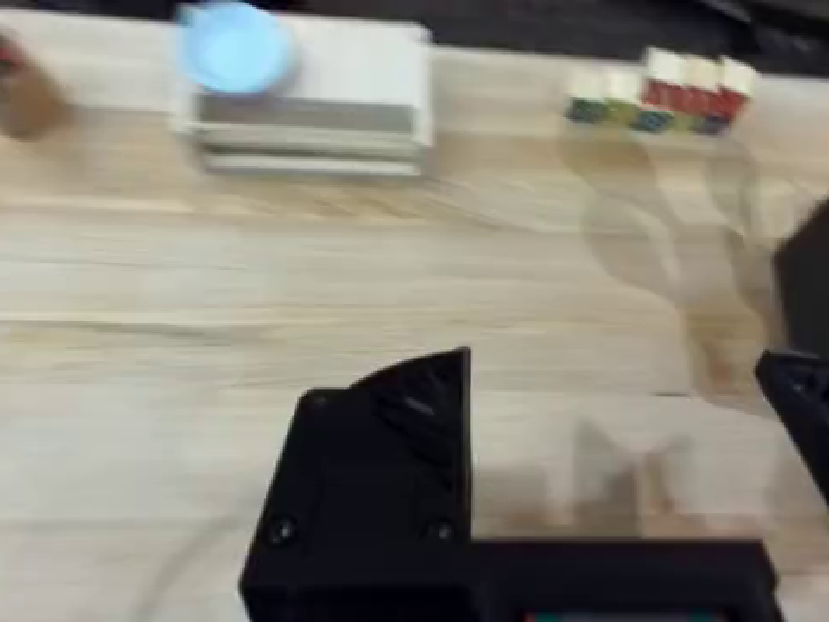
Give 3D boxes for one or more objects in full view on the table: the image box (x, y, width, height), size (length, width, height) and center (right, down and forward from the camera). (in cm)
white box: [173, 16, 260, 160], [18.6, 11.5, 5.7], [-8.1, -16.8, 51.5] cm
small colorful box: [642, 48, 42, 63], [3.6, 3.5, 6.0], [20.7, -18.9, 53.4] cm
small colorful box: [717, 59, 41, 64], [3.8, 2.8, 6.0], [27.1, -18.3, 53.5] cm
small colorful box: [565, 71, 43, 53], [4.0, 3.5, 3.0], [14.8, -18.5, 54.6] cm
small colorful box: [604, 69, 38, 57], [3.5, 3.1, 3.3], [18.1, -18.8, 54.7] cm
small colorful box: [630, 107, 45, 26], [3.2, 1.0, 2.3], [21.2, -16.8, 54.7] cm

